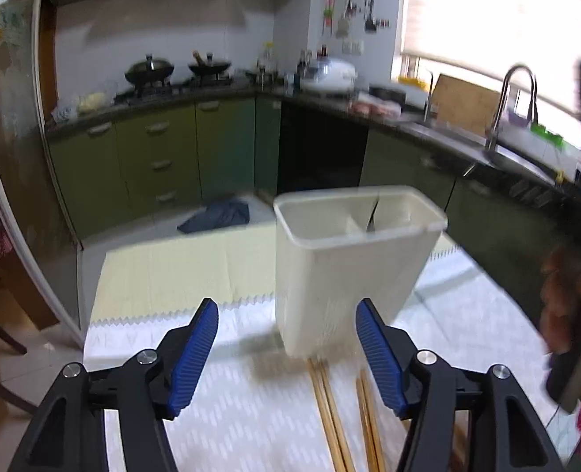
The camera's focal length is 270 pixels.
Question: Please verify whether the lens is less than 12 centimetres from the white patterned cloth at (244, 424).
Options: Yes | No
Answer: No

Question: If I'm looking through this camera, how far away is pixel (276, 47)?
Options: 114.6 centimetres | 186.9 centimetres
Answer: 186.9 centimetres

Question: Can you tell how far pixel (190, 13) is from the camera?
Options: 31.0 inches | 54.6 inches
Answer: 54.6 inches

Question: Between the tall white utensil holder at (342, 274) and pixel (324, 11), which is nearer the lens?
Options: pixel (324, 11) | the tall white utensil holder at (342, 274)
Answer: the tall white utensil holder at (342, 274)

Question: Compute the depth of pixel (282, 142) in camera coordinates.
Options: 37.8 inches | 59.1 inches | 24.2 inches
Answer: 59.1 inches

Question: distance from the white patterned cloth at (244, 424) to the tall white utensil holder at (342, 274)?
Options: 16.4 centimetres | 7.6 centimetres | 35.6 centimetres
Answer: 16.4 centimetres

